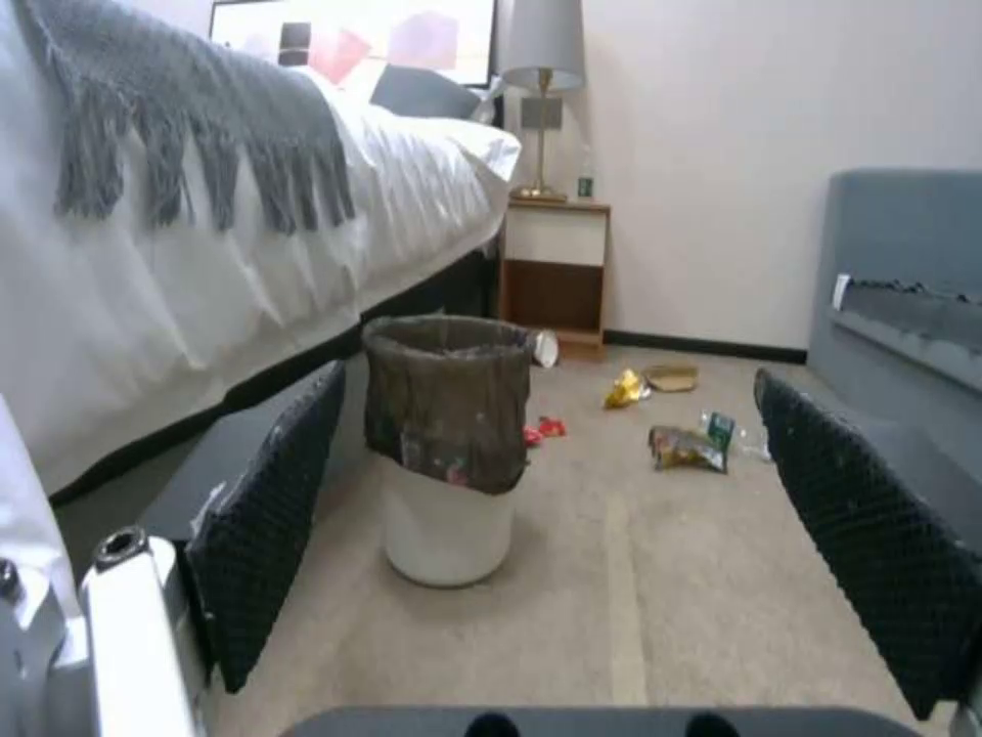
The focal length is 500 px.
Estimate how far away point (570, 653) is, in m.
0.591
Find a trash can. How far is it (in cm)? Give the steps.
Location: (448, 377)
Edge pixels: (374, 450), (526, 450)
Span in pixels = 526 − 374 = 152 px
True span ≈ 19.9 cm
Depth = focal length × true span ÷ span in pixels = 500 × 19.9 ÷ 152 = 65.5 cm
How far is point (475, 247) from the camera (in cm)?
148.4
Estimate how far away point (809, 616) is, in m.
0.668
